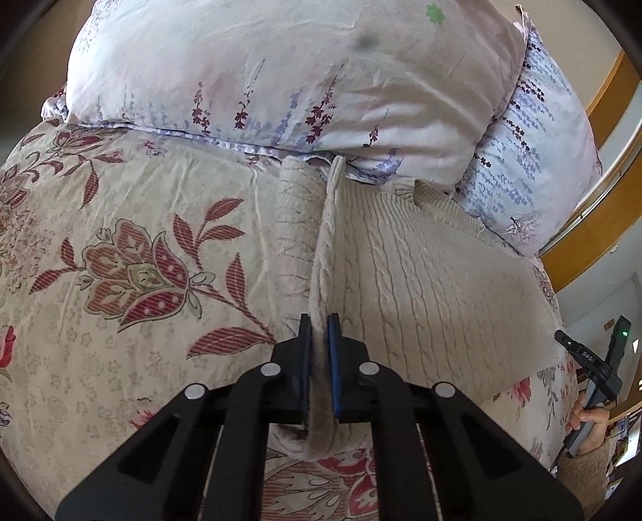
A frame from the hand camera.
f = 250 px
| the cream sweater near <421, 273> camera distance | 19 cm |
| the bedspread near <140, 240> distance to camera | 13 cm |
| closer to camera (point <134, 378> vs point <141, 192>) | point <134, 378> |
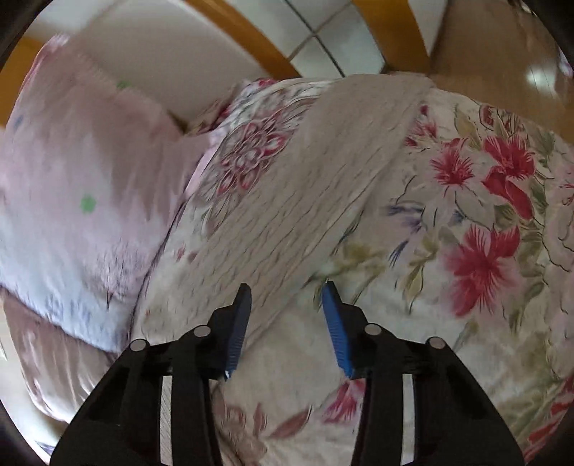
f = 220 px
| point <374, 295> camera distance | 10 cm |
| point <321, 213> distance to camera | 14 cm |
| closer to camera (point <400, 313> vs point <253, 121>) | point <400, 313> |
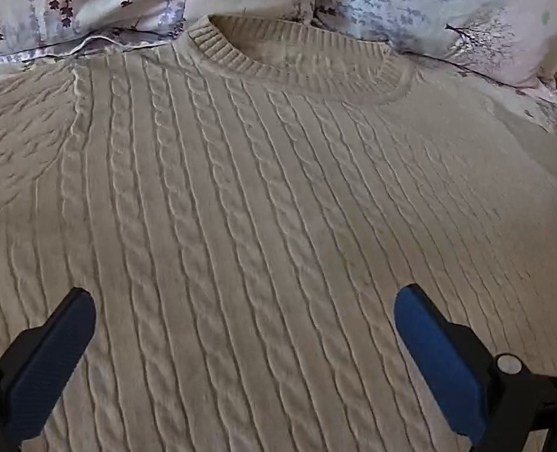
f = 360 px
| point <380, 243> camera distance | 21 cm |
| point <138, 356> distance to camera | 14 cm |
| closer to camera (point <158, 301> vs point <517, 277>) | point <158, 301> |
